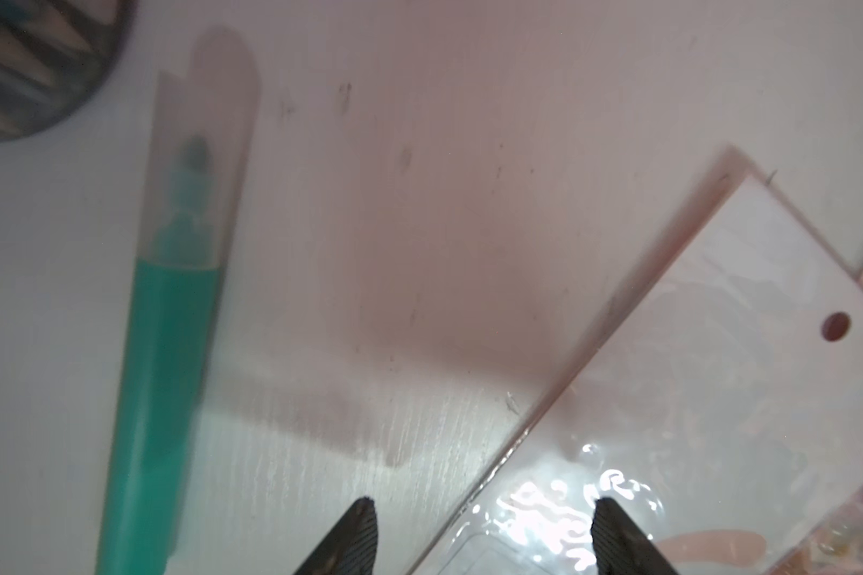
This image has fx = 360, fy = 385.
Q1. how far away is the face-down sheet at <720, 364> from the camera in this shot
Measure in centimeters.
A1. 10.6 cm

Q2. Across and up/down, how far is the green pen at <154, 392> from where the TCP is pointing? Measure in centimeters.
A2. 8.2 cm to the left / 3.2 cm up

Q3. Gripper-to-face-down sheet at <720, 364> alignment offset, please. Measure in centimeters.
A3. 7.0 cm to the right / 2.9 cm up

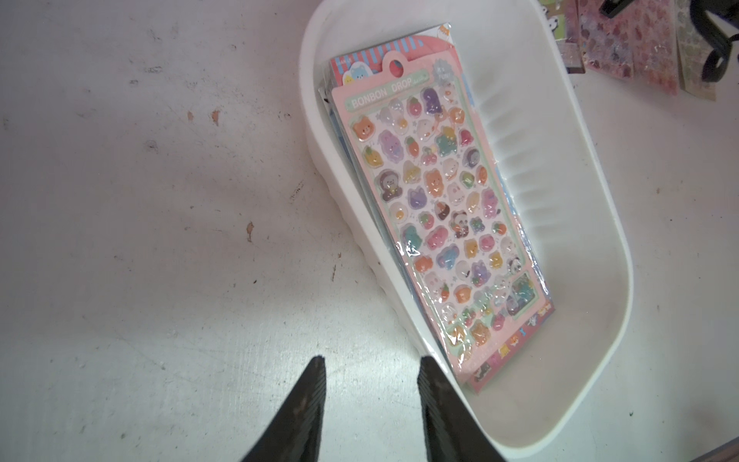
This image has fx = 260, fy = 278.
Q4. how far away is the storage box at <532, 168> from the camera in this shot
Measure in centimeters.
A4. 20.3 cm

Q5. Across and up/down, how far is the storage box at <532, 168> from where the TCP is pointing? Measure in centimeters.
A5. 12.7 cm to the right / 3.5 cm up

